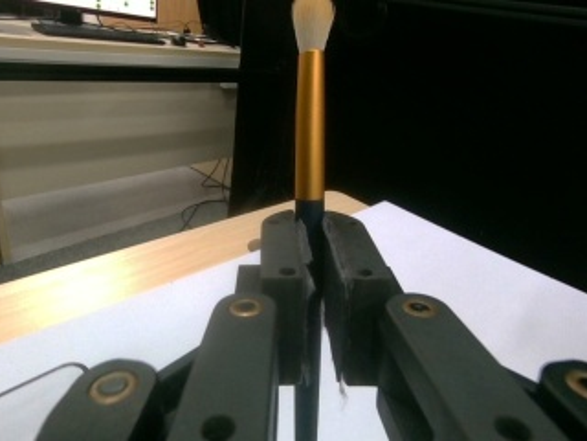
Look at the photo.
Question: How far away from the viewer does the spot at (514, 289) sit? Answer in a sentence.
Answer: The camera sees the spot at (514, 289) at a depth of 484mm.

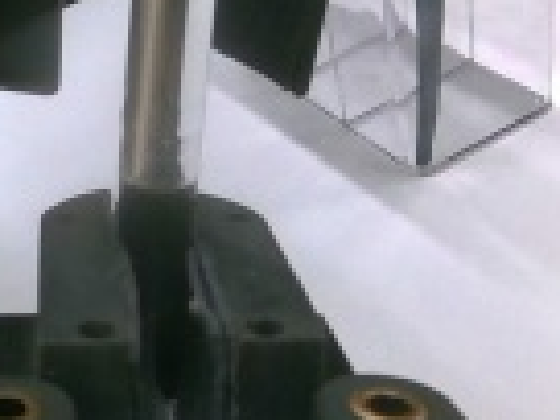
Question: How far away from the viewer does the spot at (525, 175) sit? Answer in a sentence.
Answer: The camera sees the spot at (525, 175) at a depth of 316mm.

